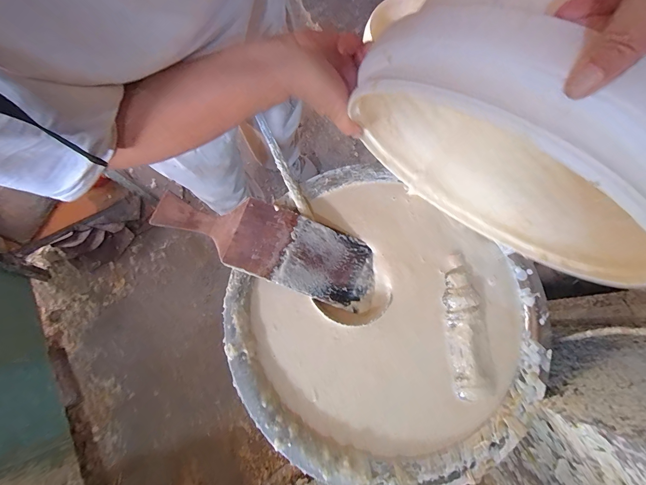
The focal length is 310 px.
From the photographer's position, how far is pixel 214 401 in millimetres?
983

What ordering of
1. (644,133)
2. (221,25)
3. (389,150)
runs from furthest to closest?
(389,150) → (221,25) → (644,133)

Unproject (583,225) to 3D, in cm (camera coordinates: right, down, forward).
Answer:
(29.5, -1.9, 35.4)

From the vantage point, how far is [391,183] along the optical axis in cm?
47.8

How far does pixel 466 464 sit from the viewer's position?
0.37 meters

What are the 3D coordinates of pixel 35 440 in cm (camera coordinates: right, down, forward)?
(-70.9, 48.7, 77.0)

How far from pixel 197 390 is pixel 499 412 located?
901 millimetres

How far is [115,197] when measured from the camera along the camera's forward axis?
0.94m

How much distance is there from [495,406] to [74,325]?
122.3 centimetres

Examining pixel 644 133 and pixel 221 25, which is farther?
pixel 221 25

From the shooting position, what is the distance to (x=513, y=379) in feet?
1.35

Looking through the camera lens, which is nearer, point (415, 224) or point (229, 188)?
point (415, 224)

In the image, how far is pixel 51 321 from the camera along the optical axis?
103.1cm

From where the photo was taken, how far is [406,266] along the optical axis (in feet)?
1.48

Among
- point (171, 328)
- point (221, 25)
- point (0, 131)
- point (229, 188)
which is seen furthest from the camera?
point (171, 328)

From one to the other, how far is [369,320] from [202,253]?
0.82 m

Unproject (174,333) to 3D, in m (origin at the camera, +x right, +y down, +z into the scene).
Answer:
(-0.482, 0.297, 1.016)

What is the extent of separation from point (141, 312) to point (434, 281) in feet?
3.23

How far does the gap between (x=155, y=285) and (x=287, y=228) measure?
2.702 ft

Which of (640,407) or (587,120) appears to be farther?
(640,407)

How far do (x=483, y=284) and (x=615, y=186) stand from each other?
30.2cm

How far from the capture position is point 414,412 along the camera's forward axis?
0.40 meters

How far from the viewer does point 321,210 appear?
0.47 metres
